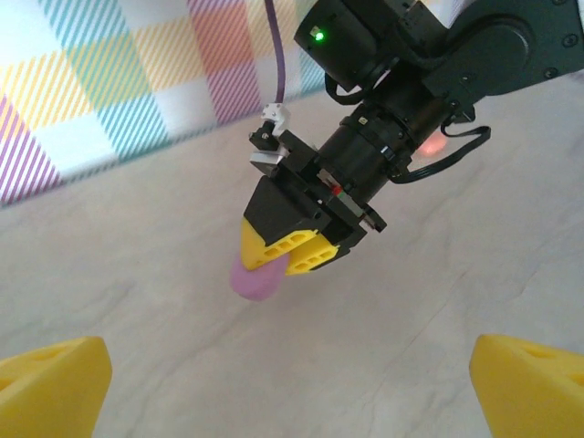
Between pixel (x=433, y=374) and pixel (x=507, y=415), what's closest to the camera?
Pixel (x=507, y=415)
Is pixel (x=58, y=230) further away from the camera than pixel (x=255, y=387)?
Yes
depth of pixel (x=114, y=128)
A rough figure will do.
55 cm
I'd like to know the distance between pixel (x=507, y=415) and pixel (x=58, y=230). A rough figure will do.
52 cm
How far is pixel (x=136, y=44) from me, looking through this camera? A rough figure will do.
50 cm
Tell me if pixel (x=247, y=15) is beyond 30 cm from the camera.
Yes
